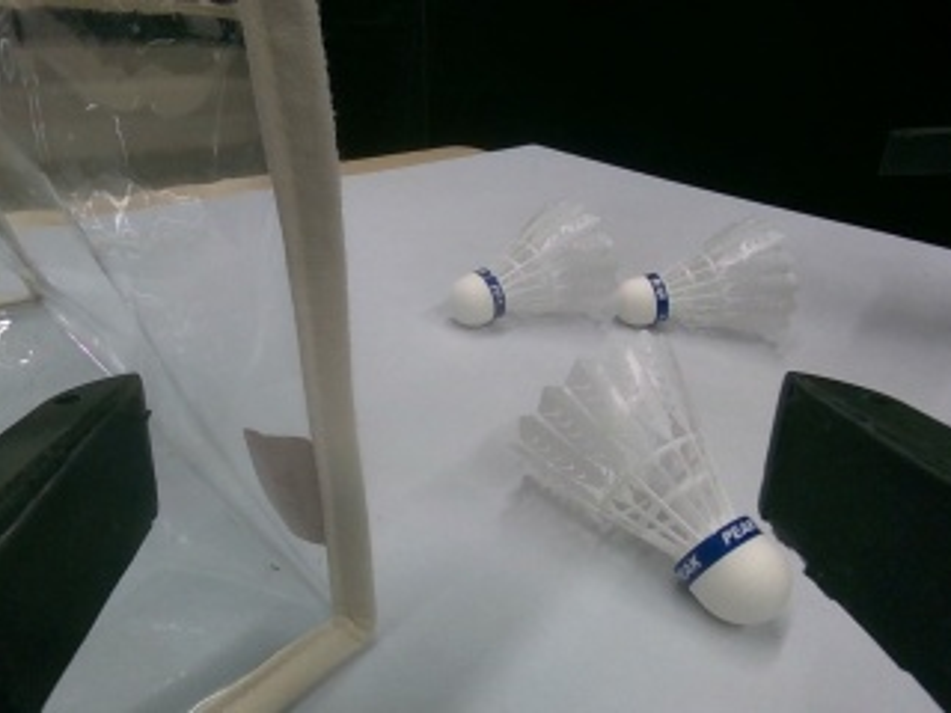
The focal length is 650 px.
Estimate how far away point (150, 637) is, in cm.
16.3
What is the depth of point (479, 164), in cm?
62.0
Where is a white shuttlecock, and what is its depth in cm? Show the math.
Position in the image: (610, 447)
Opposite edges: (575, 367), (714, 613)
Apparent size = √((714 − 575)² + (613 − 367)²) = 283 px
Actual size ≈ 7.8 cm
Depth = focal length × actual size / apparent size = 650 × 7.8 / 283 = 17.9 cm
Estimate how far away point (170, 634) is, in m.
0.164
